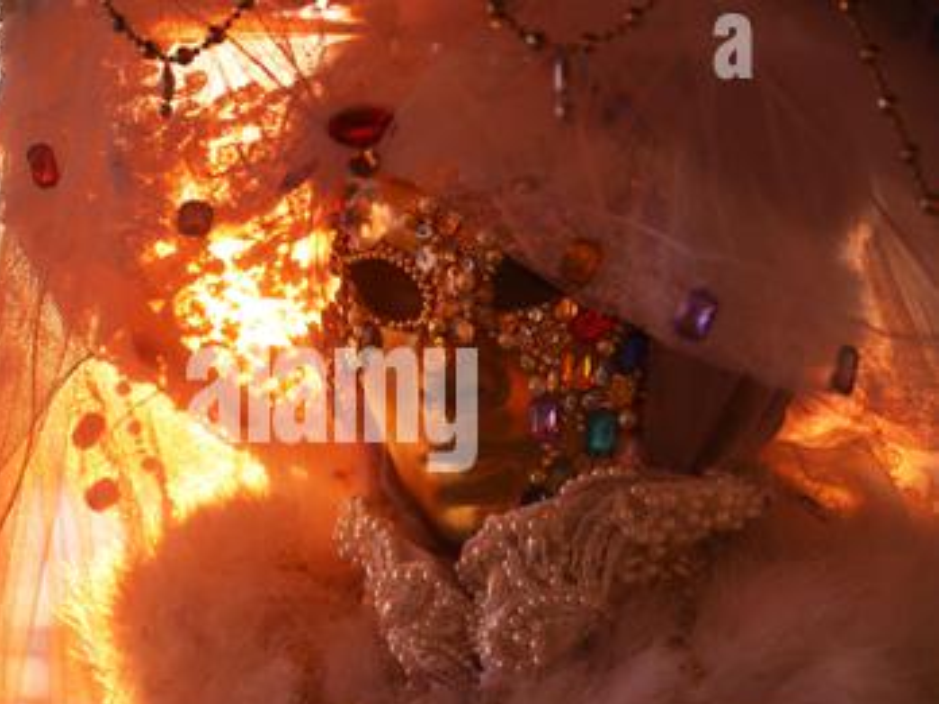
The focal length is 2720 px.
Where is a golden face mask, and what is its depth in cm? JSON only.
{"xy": [514, 343], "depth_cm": 136.8}
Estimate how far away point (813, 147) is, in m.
1.286
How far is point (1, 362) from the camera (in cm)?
142.3
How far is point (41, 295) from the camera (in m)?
1.427
